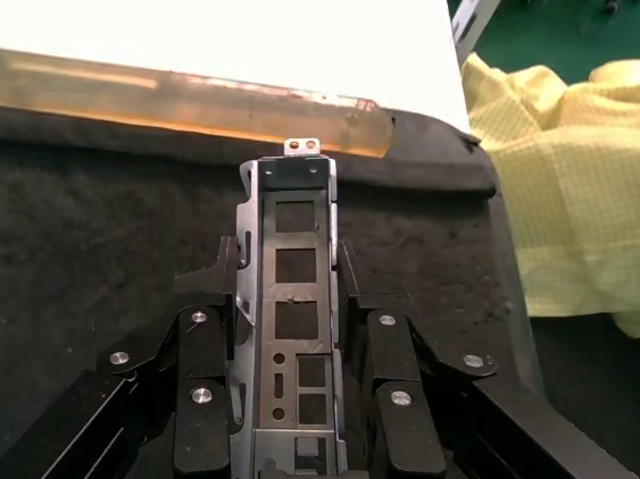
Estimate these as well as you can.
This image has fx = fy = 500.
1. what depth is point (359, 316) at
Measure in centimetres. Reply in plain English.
The depth is 13 cm.
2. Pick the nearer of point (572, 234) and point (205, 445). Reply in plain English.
Looks like point (205, 445).
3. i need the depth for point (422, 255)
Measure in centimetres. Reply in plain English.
Roughly 29 cm.
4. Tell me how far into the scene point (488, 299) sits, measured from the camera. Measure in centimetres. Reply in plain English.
About 28 cm.
